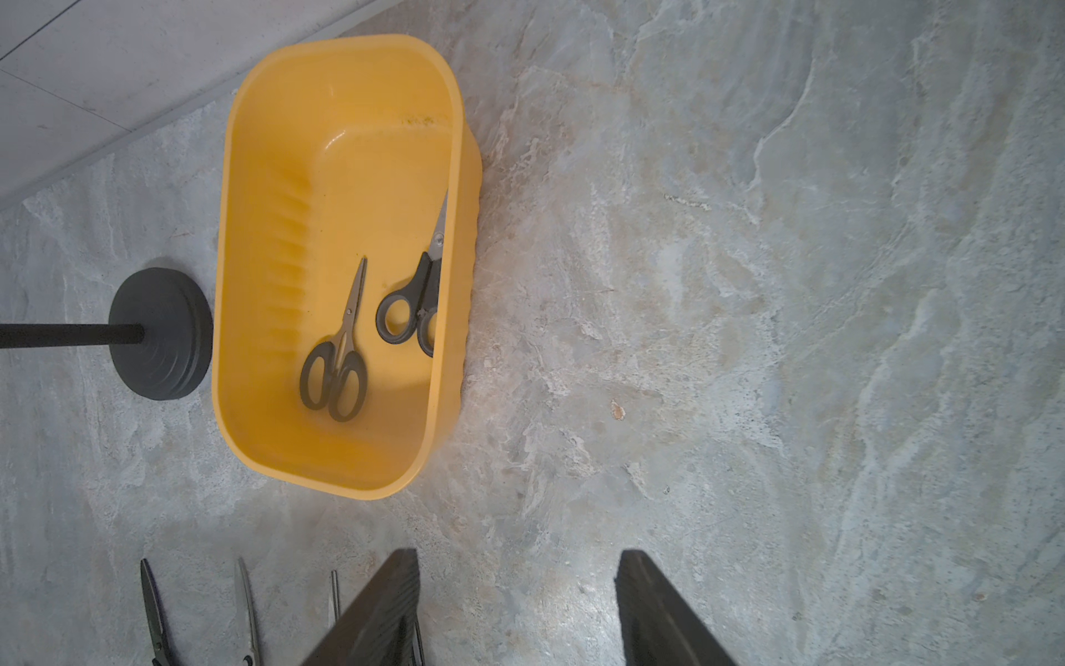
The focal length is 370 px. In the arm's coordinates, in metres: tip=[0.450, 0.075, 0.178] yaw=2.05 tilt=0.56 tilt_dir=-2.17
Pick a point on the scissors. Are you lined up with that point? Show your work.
Scissors: pixel (341, 364)
Going straight down, the gripper lands at: (587, 439)
Gap right in the image ≈ -0.192 m
Gap up in the image ≈ 0.045 m
Image right, in the arm's axes = (cos(yaw), sin(yaw)) = (cos(2.05), sin(2.05)) = (-0.461, 0.887)
Image up, in the arm's axes = (-sin(yaw), cos(yaw)) = (-0.887, -0.461)
Move = gap right × image right + gap up × image up = -0.192 × (-0.461, 0.887) + 0.045 × (-0.887, -0.461) = (0.049, -0.191) m
New position = tip + move = (0.450, 0.075) + (0.049, -0.191) = (0.499, -0.116) m
Distance to move = √(0.049² + (-0.191)²) = 0.197 m
Lined up (within 0.02 m)? 0.197 ≥ 0.02, so no
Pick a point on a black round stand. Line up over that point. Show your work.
Black round stand: pixel (157, 329)
Going straight down, the gripper lands at: (587, 439)
Gap right in the image ≈ -0.375 m
Gap up in the image ≈ 0.073 m
Image right, in the arm's axes = (cos(yaw), sin(yaw)) = (cos(2.05), sin(2.05)) = (-0.461, 0.887)
Image up, in the arm's axes = (-sin(yaw), cos(yaw)) = (-0.887, -0.461)
Move = gap right × image right + gap up × image up = -0.375 × (-0.461, 0.887) + 0.073 × (-0.887, -0.461) = (0.108, -0.366) m
New position = tip + move = (0.450, 0.075) + (0.108, -0.366) = (0.558, -0.291) m
Distance to move = √(0.108² + (-0.366)²) = 0.382 m
Lined up before the move (within 0.02 m)? 0.382 ≥ 0.02, so no
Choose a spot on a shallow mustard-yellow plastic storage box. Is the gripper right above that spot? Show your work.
Shallow mustard-yellow plastic storage box: pixel (349, 140)
Going straight down, the gripper lands at: (587, 439)
Gap right in the image ≈ -0.183 m
Gap up in the image ≈ 0.209 m
Image right, in the arm's axes = (cos(yaw), sin(yaw)) = (cos(2.05), sin(2.05)) = (-0.461, 0.887)
Image up, in the arm's axes = (-sin(yaw), cos(yaw)) = (-0.887, -0.461)
Move = gap right × image right + gap up × image up = -0.183 × (-0.461, 0.887) + 0.209 × (-0.887, -0.461) = (-0.101, -0.259) m
New position = tip + move = (0.450, 0.075) + (-0.101, -0.259) = (0.349, -0.184) m
Distance to move = √((-0.101)² + (-0.259)²) = 0.278 m
Lined up (within 0.02 m)? 0.278 ≥ 0.02, so no
